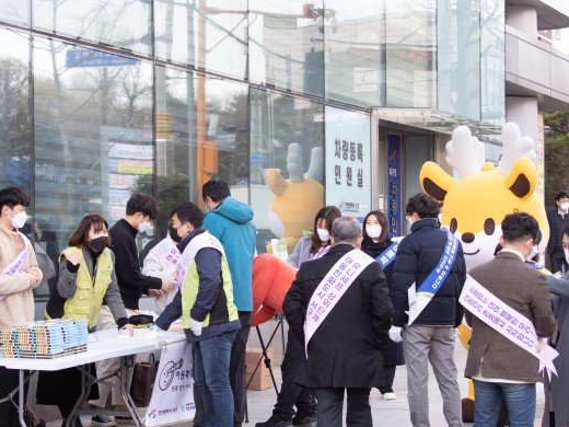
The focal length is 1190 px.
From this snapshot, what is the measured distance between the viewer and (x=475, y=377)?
7.44 m

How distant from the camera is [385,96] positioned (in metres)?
20.0

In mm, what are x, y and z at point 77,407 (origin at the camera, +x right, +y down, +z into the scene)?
(-1710, 1601, 9728)

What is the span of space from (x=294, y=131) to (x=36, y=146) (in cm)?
623

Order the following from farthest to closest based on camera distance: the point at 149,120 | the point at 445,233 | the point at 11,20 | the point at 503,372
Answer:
1. the point at 149,120
2. the point at 11,20
3. the point at 445,233
4. the point at 503,372

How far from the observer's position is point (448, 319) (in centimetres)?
918

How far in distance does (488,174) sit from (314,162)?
6953 mm

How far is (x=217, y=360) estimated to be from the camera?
30.1 feet

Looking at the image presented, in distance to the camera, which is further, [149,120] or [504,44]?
[504,44]

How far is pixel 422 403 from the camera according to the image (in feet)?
30.5

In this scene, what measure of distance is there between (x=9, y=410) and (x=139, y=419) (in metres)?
1.04

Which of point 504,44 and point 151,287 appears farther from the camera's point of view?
point 504,44

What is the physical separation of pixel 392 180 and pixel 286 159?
601 cm

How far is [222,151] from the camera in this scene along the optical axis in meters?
15.1

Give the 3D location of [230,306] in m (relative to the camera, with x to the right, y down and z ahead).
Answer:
(-0.42, 0.72, 9.20)

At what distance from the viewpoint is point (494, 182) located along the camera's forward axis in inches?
423

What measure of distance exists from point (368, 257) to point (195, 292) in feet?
5.46

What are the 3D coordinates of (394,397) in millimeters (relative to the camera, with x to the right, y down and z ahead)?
(1175, 1969, 12635)

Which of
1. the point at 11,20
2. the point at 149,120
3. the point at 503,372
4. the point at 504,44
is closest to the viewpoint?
the point at 503,372

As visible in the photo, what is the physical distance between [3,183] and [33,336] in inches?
116

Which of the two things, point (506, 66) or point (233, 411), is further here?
point (506, 66)

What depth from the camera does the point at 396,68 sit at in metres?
20.3

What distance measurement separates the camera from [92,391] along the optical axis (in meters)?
11.3
